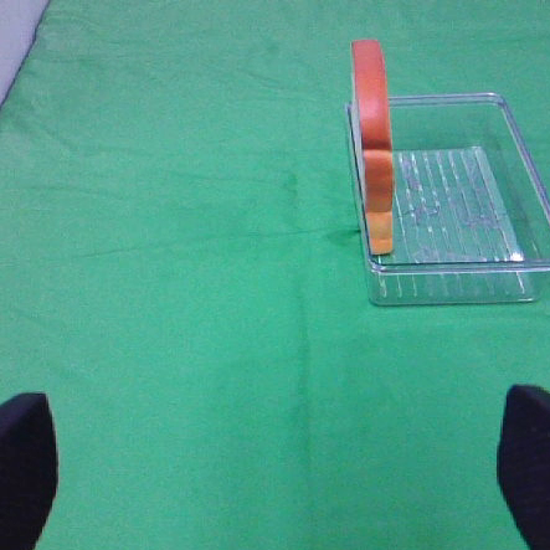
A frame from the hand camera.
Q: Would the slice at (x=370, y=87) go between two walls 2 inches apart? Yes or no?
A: yes
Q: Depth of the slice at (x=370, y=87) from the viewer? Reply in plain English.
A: 15.7 inches, roughly.
